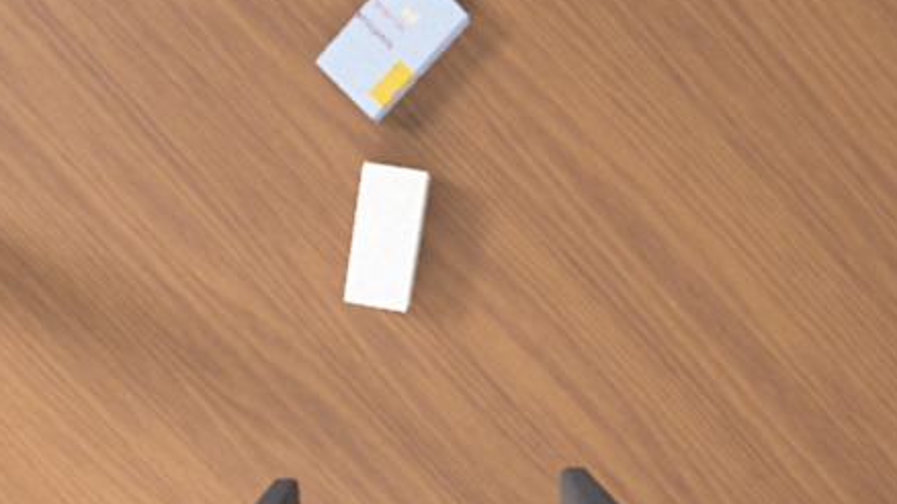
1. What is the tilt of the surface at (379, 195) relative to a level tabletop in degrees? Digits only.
0
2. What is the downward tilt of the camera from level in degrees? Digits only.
86
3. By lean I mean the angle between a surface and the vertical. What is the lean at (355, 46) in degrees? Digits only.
90
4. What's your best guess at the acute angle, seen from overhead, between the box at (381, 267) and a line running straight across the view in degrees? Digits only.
81
